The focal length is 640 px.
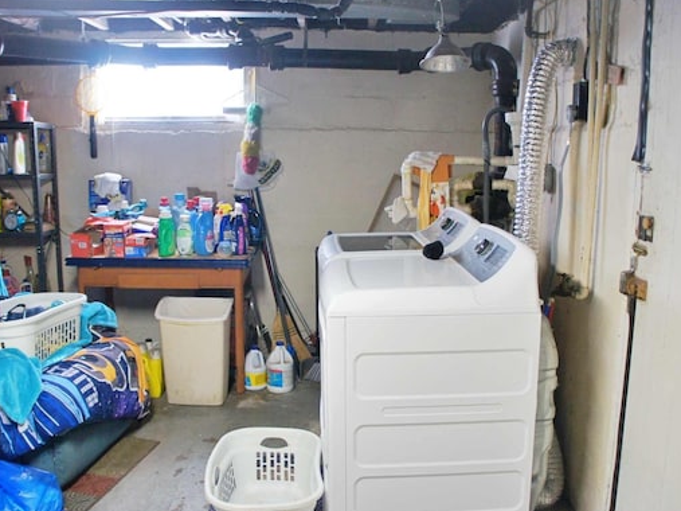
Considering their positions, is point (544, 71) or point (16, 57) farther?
point (16, 57)

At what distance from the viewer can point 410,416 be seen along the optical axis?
1889 millimetres

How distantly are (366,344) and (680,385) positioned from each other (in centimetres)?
87

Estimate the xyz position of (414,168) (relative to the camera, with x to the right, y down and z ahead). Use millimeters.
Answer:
(375, -440, 3248)

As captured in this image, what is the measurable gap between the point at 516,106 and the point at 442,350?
187cm

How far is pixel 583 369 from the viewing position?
95.1 inches

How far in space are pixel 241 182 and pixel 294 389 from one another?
52.8 inches

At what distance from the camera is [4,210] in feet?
13.3

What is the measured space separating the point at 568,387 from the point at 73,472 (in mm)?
2086

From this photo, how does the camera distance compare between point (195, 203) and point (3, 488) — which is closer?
point (3, 488)

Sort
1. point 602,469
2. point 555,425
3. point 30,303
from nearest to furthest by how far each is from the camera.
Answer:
point 602,469
point 555,425
point 30,303

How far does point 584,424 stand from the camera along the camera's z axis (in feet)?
7.85

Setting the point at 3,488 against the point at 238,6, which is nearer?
the point at 3,488

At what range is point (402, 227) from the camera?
424 cm

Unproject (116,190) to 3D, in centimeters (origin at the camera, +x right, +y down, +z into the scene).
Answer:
(-144, -42, 415)

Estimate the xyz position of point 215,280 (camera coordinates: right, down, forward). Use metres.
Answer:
(-0.72, 0.14, 3.69)

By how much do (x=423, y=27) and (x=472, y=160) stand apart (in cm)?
128

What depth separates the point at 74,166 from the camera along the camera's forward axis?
4.23 metres

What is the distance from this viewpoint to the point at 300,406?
3585 millimetres

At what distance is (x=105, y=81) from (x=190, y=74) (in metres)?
0.55

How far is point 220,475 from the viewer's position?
89.9 inches

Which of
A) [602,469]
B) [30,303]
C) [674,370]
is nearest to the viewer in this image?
[674,370]

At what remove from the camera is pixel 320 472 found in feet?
7.26
